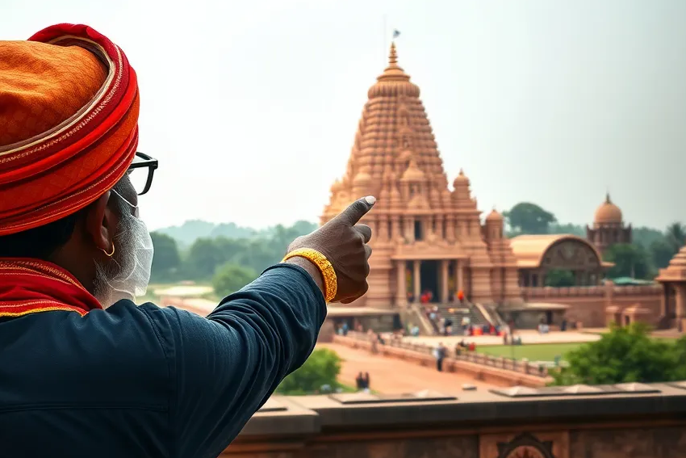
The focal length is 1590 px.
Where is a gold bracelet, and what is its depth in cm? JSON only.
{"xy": [321, 268], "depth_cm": 230.1}
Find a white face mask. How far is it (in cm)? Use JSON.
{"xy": [126, 262], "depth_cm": 230.3}
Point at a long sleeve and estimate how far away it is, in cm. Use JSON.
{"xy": [235, 359], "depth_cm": 214.0}
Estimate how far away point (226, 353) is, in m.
2.13
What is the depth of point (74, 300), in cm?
219.2
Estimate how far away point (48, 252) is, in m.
2.21
